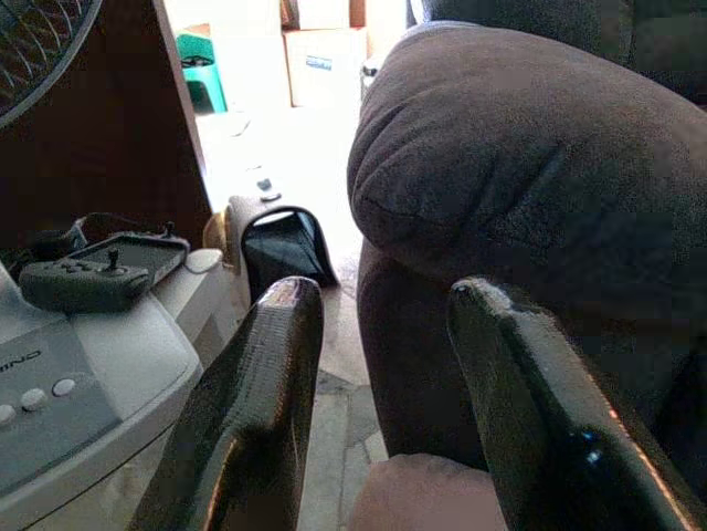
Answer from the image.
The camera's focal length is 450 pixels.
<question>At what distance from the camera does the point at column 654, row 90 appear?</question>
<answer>260 millimeters</answer>
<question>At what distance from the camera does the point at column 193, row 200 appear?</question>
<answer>1005 millimeters</answer>
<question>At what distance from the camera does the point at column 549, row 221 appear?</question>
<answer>224 millimeters</answer>
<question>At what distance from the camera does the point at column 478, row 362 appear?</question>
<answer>88 millimeters</answer>
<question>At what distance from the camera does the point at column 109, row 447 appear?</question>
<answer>305 millimeters</answer>
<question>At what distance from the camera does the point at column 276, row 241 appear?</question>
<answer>1007 millimeters</answer>
